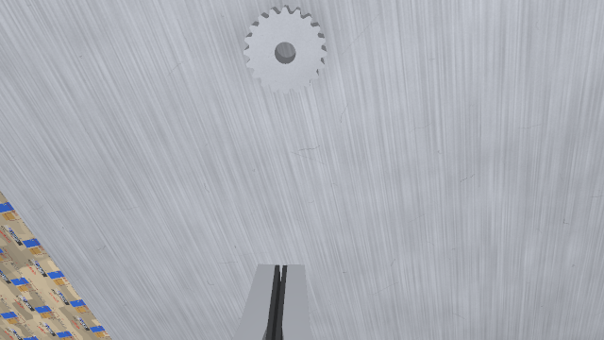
Is the surface at [7, 175] more distant from the camera than 0.43 m?
Options: Yes | No
No
depth from camera for the surface at [132, 156]
Options: 0.369 m | 0.215 m
0.215 m
What's the depth of the gear at pixel [278, 64] in this frame?
Options: 0.172 m | 0.102 m | 0.060 m | 0.292 m
0.172 m
The surface at [16, 255] vs the surface at [346, 170], which is nearer the lens?
Options: the surface at [16, 255] | the surface at [346, 170]
the surface at [346, 170]
